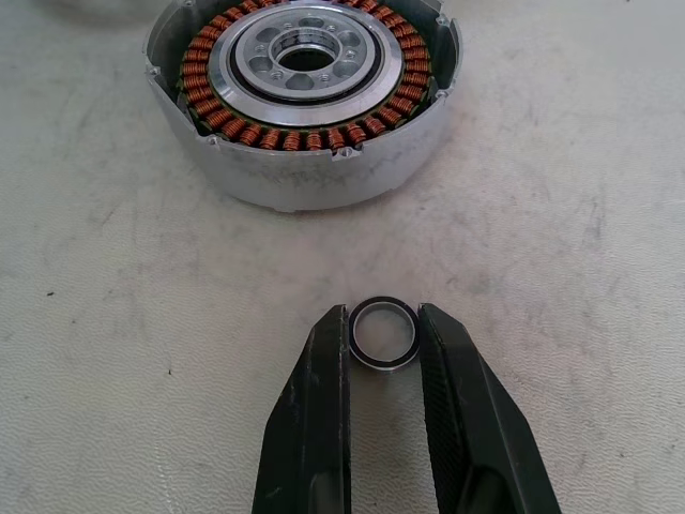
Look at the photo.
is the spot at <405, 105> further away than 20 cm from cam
no
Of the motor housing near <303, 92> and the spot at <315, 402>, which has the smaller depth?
The spot at <315, 402> is nearer.
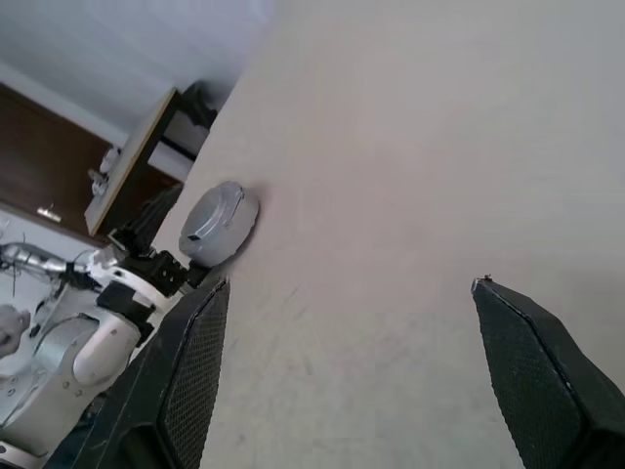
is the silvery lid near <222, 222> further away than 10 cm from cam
yes
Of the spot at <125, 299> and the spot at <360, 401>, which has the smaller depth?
The spot at <360, 401> is nearer.
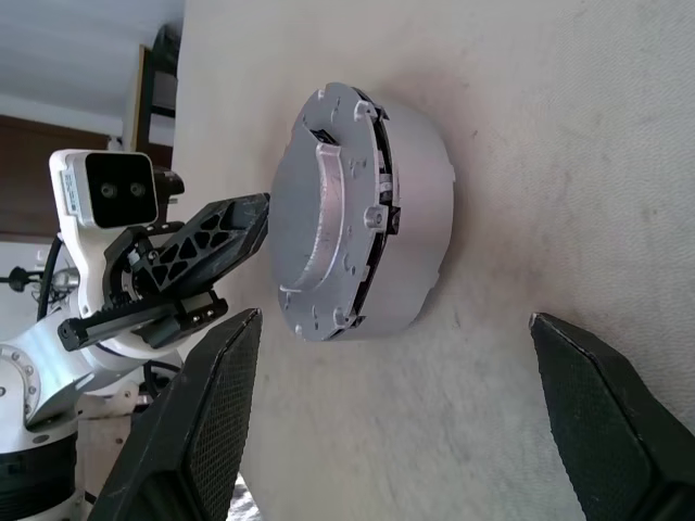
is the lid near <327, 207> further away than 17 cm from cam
no
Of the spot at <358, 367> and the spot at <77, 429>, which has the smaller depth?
The spot at <358, 367> is nearer.
